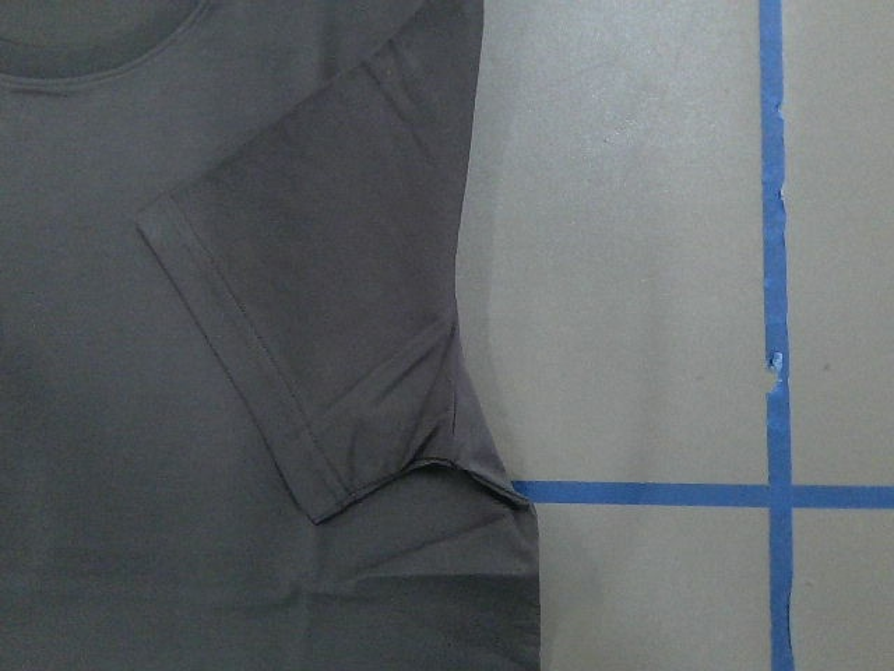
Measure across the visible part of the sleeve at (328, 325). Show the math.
True size ≈ 19.8 cm
Edge pixels: (307, 99), (345, 506)
Size in the image = √((345 − 307)² + (506 − 99)²) = 409 px
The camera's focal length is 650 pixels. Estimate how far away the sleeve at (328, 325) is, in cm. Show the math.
Depth = focal length × true size / size in the image = 650 × 19.8 / 409 = 31.5 cm
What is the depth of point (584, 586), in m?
0.291
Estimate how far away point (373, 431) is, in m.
0.301
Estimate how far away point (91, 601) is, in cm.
31.1
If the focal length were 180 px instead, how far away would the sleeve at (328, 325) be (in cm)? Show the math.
Depth = focal length × true size / size in the image = 180 × 19.8 / 409 = 8.7 cm
